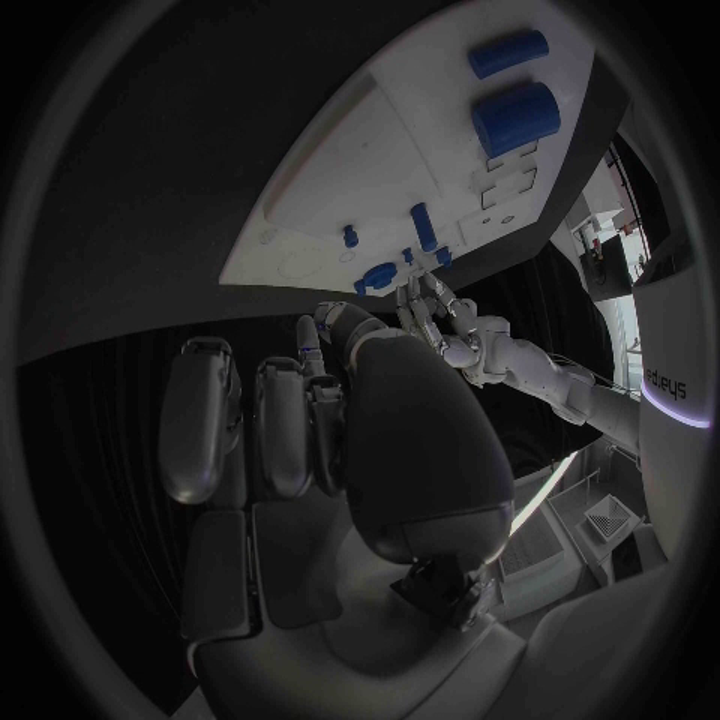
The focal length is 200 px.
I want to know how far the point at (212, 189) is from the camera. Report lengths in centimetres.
About 10.0 centimetres.
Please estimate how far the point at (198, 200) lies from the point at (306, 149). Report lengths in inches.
About 3.3 inches.
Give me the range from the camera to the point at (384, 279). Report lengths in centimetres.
About 33.4 centimetres.
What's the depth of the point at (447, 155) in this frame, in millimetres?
About 127 millimetres.
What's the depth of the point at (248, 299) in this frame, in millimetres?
About 267 millimetres.
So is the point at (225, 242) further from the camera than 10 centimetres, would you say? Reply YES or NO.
YES.
